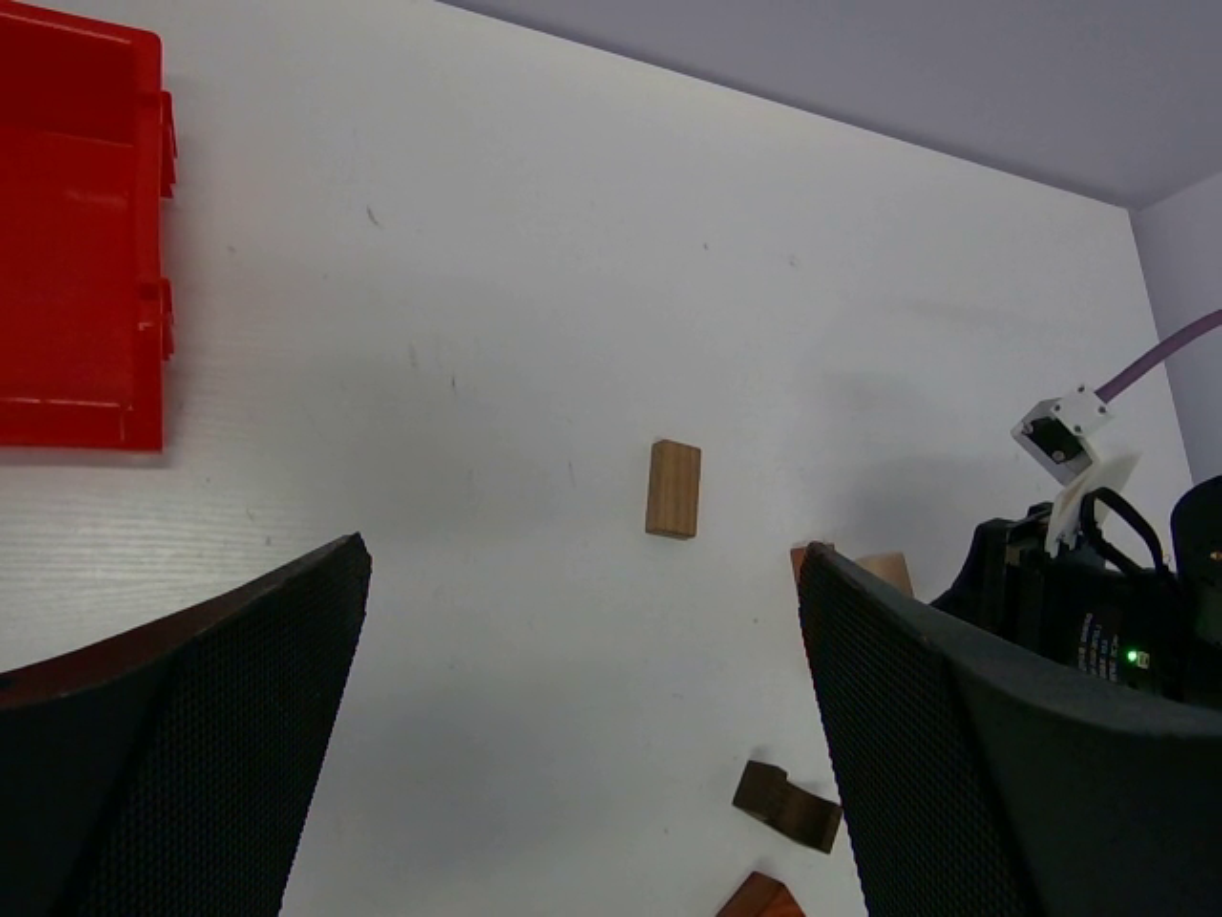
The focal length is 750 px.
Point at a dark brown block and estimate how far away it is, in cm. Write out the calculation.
Location: (673, 505)
Edges: (670, 535), (677, 444)
Size in the image = √((677 - 670)² + (535 - 444)²) = 91 px
Physical size ≈ 6.0 cm
Depth = focal length × physical size / size in the image = 750 × 6.0 / 91 = 49.5 cm
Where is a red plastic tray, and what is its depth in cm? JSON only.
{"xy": [86, 123], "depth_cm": 36.8}
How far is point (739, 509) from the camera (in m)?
0.515
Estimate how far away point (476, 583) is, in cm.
42.2
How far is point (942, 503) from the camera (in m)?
0.608
